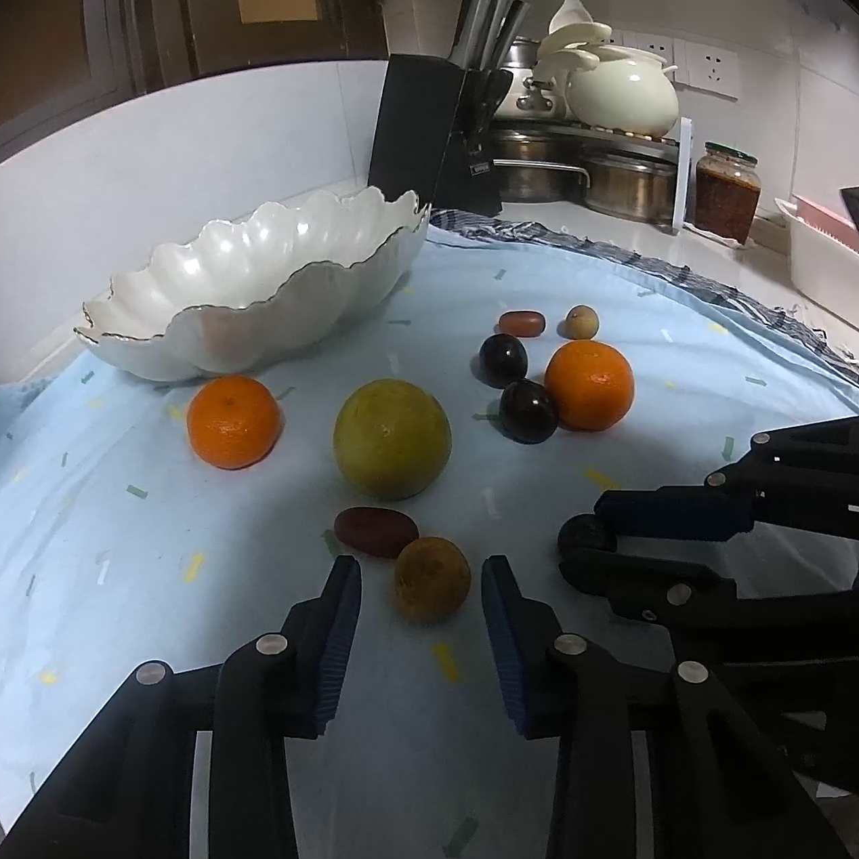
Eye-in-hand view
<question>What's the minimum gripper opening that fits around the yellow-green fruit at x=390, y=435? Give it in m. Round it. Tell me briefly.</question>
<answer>The yellow-green fruit at x=390, y=435 measures 0.05 meters across.</answer>
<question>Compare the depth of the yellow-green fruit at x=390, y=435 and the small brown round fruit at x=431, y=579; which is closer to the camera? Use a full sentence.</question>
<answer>Checking the yellow-green fruit at x=390, y=435 against the small brown round fruit at x=431, y=579, the one with less depth is the small brown round fruit.</answer>
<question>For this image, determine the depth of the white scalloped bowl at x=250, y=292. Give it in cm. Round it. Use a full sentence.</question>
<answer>The distance from the camera to the white scalloped bowl at x=250, y=292 is 34 centimeters.</answer>
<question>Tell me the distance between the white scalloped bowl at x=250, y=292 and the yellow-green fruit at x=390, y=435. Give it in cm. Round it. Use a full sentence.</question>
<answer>Measured in 3D, the distance from the white scalloped bowl at x=250, y=292 to the yellow-green fruit at x=390, y=435 is 28 centimeters.</answer>
